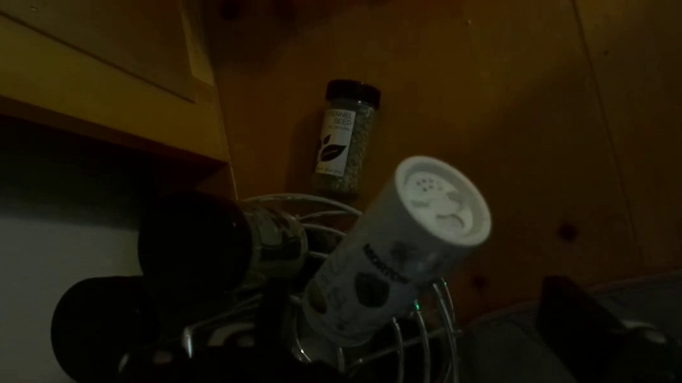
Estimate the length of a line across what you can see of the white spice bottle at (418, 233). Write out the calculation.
Actual size ~ 9.2 cm
Endpoints: (335, 343), (463, 174)
Size in pixels = sqrt((463 - 335)**2 + (343 - 174)**2) = 212 px
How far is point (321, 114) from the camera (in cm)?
41.5
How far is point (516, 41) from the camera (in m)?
0.374
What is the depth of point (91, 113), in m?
0.287
